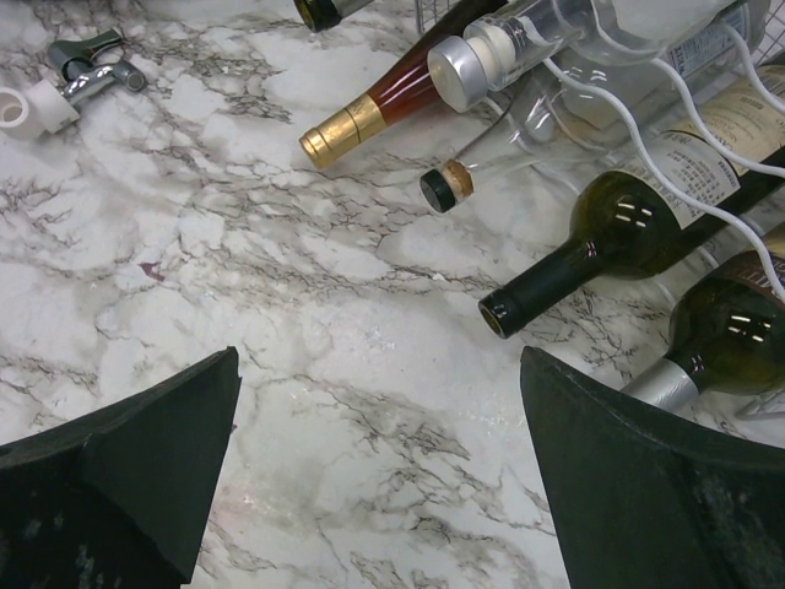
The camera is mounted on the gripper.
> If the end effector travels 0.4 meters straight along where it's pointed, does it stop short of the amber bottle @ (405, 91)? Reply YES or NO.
NO
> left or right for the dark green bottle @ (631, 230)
For the dark green bottle @ (631, 230), it's right.
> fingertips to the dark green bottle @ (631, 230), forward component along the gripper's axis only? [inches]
The dark green bottle @ (631, 230) is 5.3 inches ahead.
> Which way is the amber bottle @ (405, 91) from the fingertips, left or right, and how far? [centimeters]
1.4 centimeters to the right or so.
